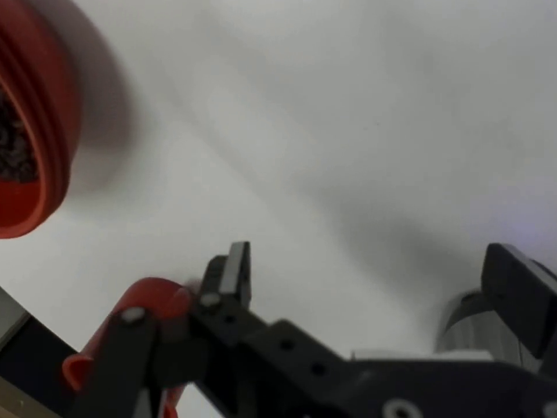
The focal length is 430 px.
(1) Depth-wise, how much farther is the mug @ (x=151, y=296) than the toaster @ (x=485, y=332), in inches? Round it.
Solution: It's 4 inches farther away.
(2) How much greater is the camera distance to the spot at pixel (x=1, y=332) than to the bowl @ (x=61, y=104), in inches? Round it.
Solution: Approximately 33 inches.
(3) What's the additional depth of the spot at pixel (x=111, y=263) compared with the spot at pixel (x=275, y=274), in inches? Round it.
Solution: Around 2 inches deeper.
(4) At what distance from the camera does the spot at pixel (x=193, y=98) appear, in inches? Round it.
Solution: 9 inches, roughly.
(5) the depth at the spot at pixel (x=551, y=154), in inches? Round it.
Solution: Around 7 inches.
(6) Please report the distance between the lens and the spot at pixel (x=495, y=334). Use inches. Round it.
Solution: It's about 9 inches away.
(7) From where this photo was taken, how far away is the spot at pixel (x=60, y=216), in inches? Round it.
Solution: Roughly 13 inches from the viewpoint.
